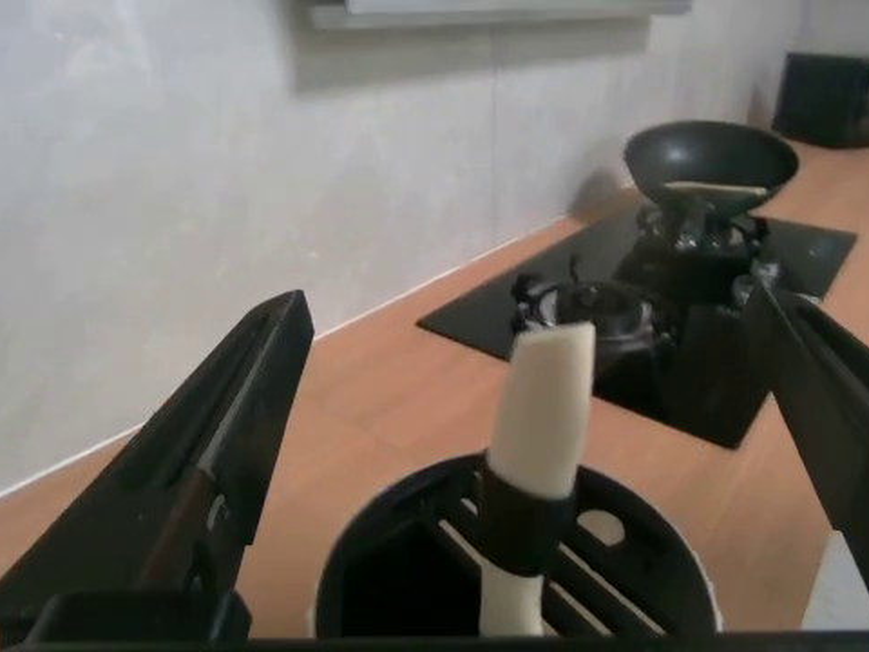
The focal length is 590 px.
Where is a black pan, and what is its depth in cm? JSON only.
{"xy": [708, 153], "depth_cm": 103.6}
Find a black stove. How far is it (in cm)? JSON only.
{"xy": [652, 278], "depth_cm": 82.3}
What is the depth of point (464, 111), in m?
0.794
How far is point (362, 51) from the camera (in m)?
0.646
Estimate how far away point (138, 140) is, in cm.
51.3
